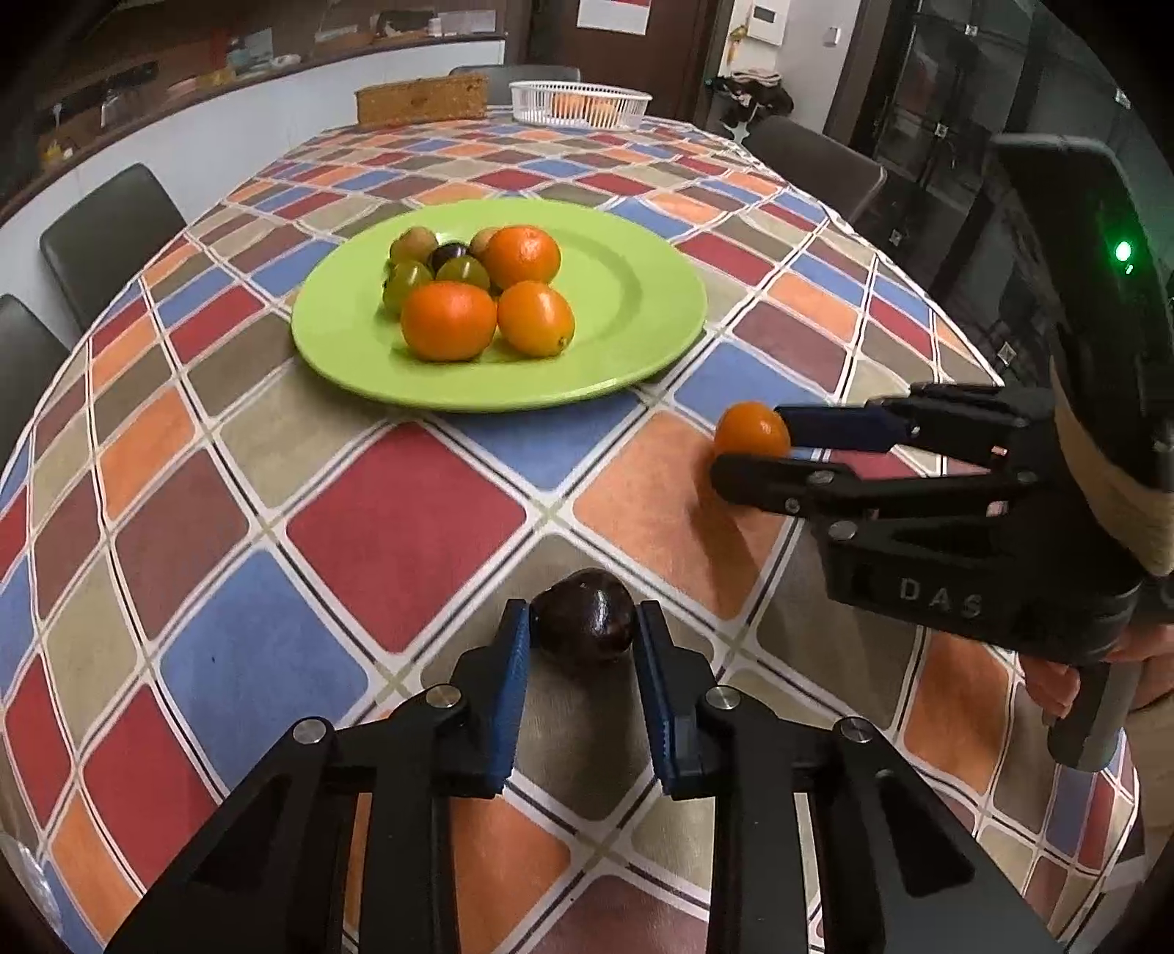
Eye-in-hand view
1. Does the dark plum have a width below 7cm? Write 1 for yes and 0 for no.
1
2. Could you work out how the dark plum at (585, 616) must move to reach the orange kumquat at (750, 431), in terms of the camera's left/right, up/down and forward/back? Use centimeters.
Right: 6.0cm; up: 5.4cm; forward: 4.3cm
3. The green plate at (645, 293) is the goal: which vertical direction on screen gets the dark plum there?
Up
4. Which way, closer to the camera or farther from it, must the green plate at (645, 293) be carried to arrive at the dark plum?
Closer
